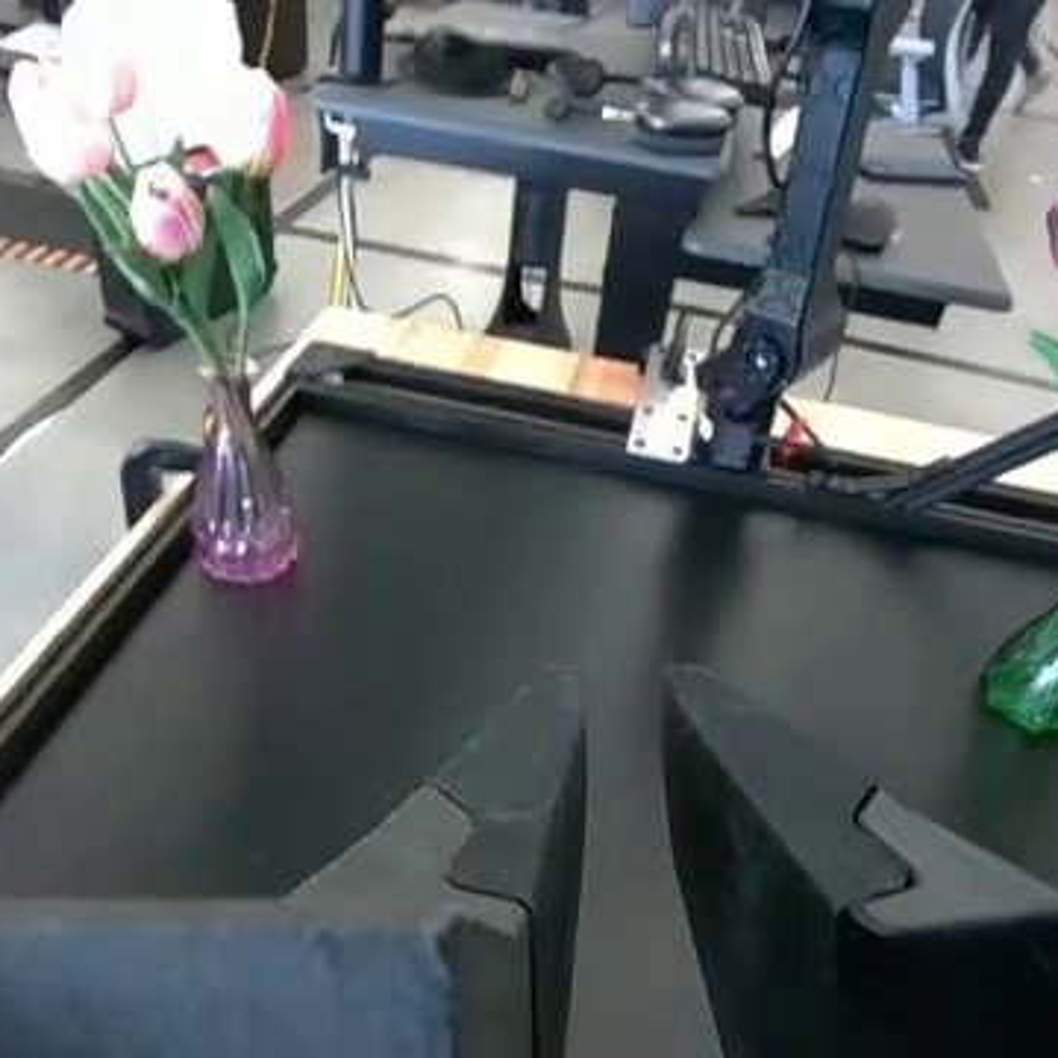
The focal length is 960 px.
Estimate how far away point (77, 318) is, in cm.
252.3
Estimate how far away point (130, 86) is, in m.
0.436
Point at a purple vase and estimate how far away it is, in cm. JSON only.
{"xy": [242, 495], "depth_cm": 60.2}
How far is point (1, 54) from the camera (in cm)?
387.8
